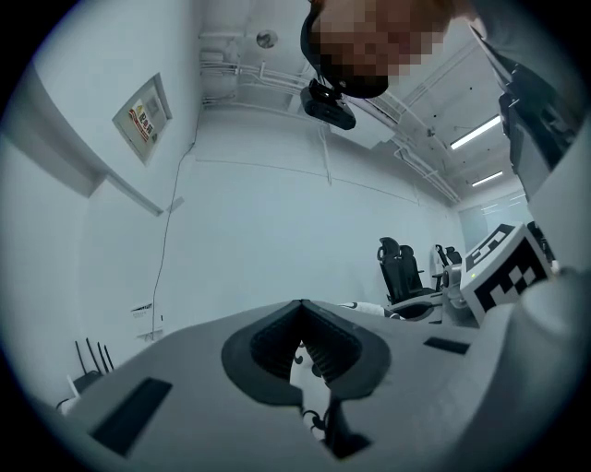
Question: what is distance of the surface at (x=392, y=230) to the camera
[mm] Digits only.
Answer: 1894

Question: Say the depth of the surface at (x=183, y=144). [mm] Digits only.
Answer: 978

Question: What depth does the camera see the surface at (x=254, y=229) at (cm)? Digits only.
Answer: 122.1

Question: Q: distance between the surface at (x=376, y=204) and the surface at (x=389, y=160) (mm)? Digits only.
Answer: 1280

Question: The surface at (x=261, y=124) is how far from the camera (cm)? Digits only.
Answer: 142.7

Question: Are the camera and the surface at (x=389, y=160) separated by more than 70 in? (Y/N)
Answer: Y

